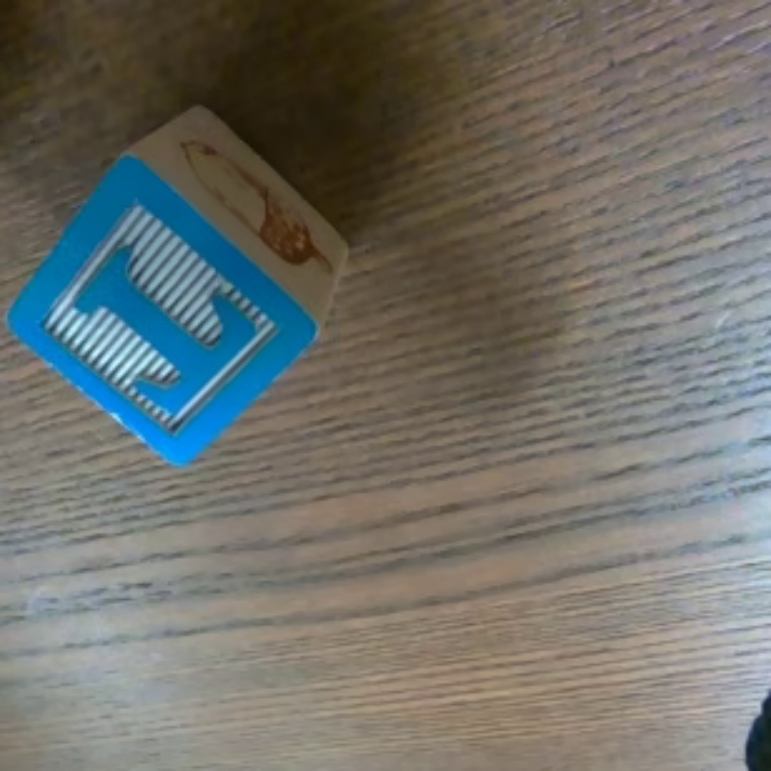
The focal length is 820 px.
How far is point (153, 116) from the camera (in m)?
0.116
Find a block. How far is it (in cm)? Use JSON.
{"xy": [168, 309], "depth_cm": 9.7}
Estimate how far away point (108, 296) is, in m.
0.097
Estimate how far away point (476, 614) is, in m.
0.155
